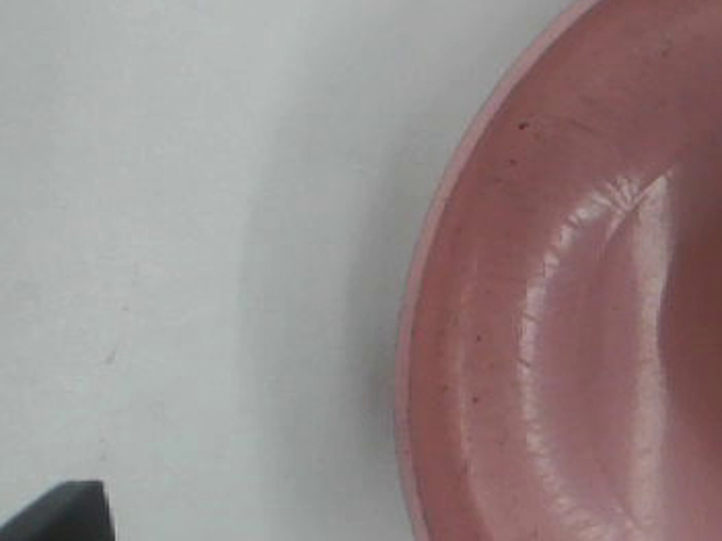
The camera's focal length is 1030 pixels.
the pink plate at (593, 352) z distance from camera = 0.237 m.
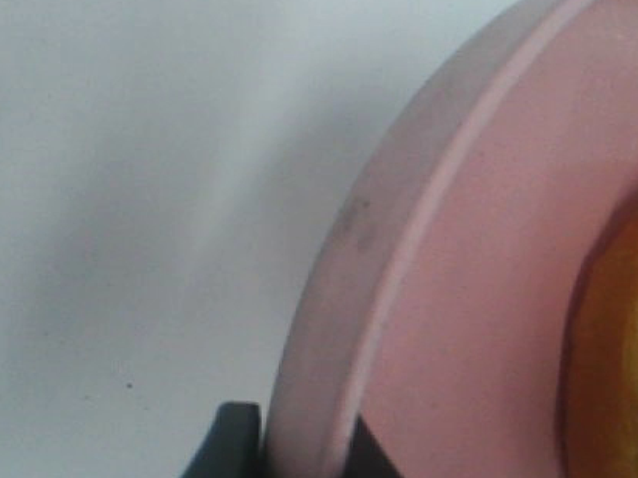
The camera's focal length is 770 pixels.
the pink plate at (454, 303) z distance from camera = 0.145 m.
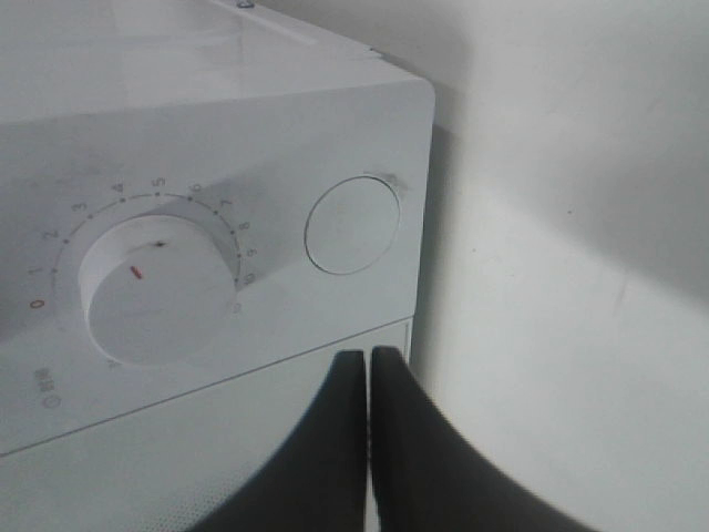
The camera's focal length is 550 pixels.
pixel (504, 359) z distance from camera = 0.189 m.
